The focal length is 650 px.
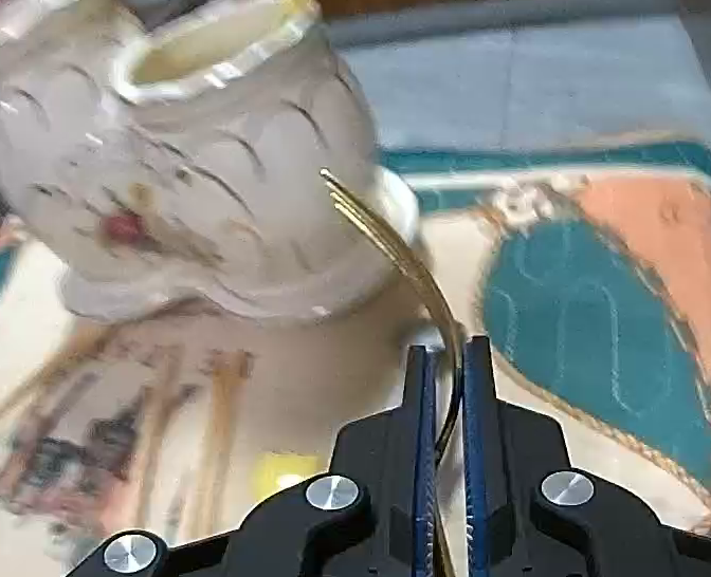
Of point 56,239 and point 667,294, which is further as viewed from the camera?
point 56,239

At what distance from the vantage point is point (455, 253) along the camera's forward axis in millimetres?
277

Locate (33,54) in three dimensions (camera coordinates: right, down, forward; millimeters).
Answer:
(-121, -81, 208)

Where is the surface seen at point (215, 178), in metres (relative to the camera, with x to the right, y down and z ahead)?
(-0.046, -0.035, 0.208)

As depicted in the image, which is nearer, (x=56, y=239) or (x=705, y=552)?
(x=705, y=552)

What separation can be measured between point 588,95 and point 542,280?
3.851ft

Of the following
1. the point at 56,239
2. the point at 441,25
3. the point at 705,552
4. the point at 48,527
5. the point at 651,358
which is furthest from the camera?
the point at 441,25

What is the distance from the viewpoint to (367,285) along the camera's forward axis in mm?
247

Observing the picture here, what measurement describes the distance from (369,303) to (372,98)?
1315 mm

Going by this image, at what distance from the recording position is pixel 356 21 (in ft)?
5.50

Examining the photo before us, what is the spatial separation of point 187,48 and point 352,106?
74mm

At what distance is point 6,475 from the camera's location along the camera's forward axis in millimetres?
255

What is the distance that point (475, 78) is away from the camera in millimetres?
1447

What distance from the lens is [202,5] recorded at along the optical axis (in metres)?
0.97

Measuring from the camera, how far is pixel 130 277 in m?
0.28

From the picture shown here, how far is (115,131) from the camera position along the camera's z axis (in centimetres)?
22.4

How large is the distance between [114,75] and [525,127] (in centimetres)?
114.6

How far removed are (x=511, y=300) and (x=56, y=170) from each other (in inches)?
7.20

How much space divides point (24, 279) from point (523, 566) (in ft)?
1.20

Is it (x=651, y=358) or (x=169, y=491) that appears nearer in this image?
(x=651, y=358)

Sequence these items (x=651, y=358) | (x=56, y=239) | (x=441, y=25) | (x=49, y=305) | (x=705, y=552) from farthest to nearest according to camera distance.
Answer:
1. (x=441, y=25)
2. (x=49, y=305)
3. (x=56, y=239)
4. (x=651, y=358)
5. (x=705, y=552)

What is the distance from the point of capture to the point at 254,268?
23.7 cm

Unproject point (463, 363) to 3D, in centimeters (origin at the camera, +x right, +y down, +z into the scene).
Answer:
(2.0, 1.4, 11.8)
